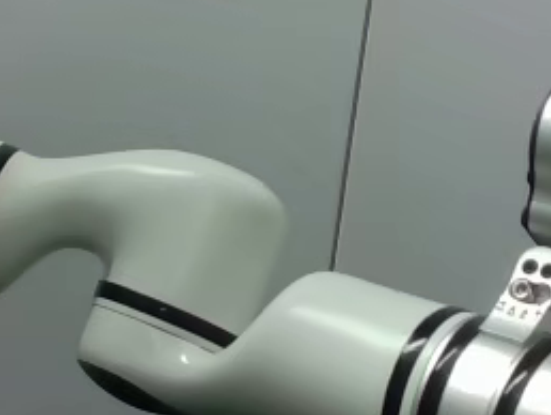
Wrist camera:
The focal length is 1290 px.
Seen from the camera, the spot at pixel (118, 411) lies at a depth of 751 mm.
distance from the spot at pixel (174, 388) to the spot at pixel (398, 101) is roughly 357 mm
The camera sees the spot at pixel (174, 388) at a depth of 420 mm.
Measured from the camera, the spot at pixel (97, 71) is 722 mm away.
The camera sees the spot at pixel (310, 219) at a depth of 745 mm.
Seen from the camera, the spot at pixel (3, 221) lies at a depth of 444 mm.
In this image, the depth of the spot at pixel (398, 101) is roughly 740 mm.
